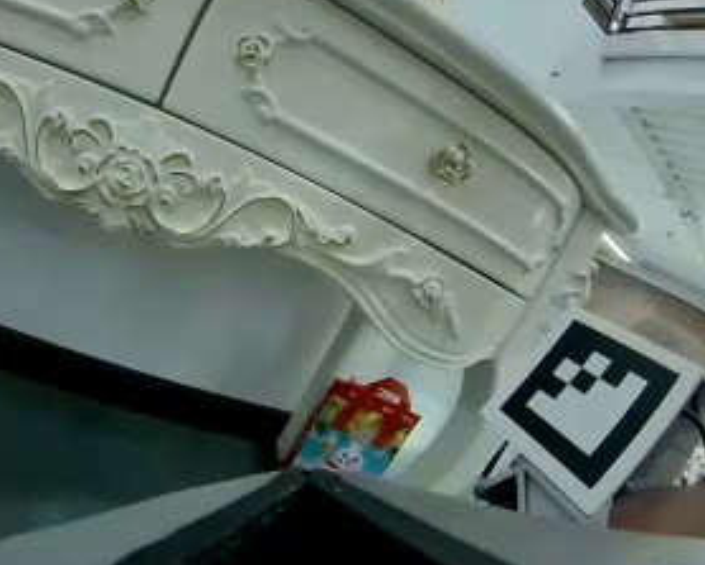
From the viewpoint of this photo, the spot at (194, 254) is 66.3 centimeters away.
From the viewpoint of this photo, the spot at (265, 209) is 26.1 centimeters away.
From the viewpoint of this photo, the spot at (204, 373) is 76.0 centimeters away.
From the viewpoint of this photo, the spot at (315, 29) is 22.8 centimeters away.
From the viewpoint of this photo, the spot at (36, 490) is 44.3 centimeters away.
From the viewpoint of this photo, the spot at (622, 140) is 337.0 centimeters away.
